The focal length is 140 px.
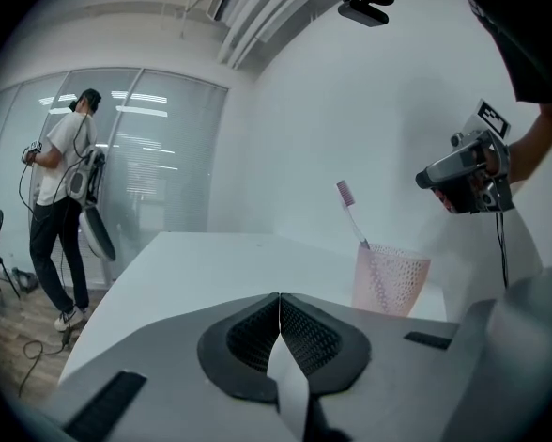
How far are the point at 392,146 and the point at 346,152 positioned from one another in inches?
7.10

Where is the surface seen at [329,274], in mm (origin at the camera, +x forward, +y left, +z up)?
(330, -136, -134)

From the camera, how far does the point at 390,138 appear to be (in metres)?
0.367

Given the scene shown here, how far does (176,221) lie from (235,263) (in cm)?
129.3

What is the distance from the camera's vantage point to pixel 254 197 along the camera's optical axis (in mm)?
1133

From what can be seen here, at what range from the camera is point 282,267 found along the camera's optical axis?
0.350m

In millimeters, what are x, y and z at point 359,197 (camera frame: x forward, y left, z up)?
(467, -301, 85)

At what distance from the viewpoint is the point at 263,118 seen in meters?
1.126

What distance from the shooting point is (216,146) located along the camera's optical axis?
4.451 feet

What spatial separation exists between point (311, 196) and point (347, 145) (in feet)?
0.902

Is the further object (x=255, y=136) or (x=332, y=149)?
(x=255, y=136)

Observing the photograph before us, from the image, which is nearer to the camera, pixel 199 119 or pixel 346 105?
pixel 346 105

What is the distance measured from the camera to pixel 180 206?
50.09 inches

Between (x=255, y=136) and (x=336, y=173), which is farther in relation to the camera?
(x=255, y=136)

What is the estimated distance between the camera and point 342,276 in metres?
0.315

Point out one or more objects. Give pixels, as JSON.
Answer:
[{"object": "pink perforated cup", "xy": [391, 281]}]

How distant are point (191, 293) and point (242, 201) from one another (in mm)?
1208

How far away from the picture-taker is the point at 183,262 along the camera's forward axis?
0.291 meters
